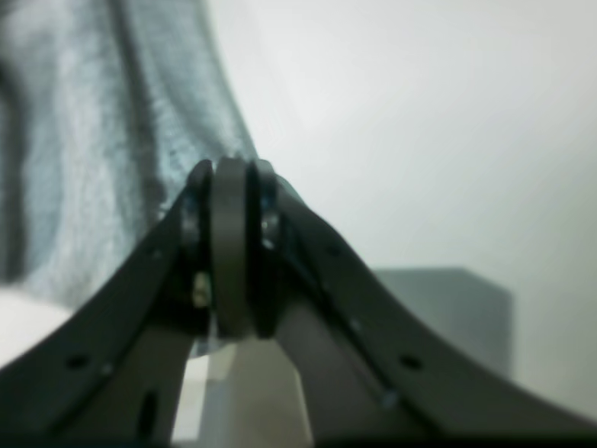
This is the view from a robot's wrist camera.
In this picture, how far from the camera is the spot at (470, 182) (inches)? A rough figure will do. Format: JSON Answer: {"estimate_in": 4}
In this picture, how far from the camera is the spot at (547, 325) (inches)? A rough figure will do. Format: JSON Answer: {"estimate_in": 4}
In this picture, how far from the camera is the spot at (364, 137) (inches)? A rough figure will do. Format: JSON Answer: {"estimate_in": 4}
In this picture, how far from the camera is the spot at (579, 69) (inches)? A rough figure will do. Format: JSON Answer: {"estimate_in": 4}
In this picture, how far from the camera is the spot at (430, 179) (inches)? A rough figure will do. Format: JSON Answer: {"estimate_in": 4}
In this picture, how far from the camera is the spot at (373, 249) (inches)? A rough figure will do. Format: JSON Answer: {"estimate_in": 5}
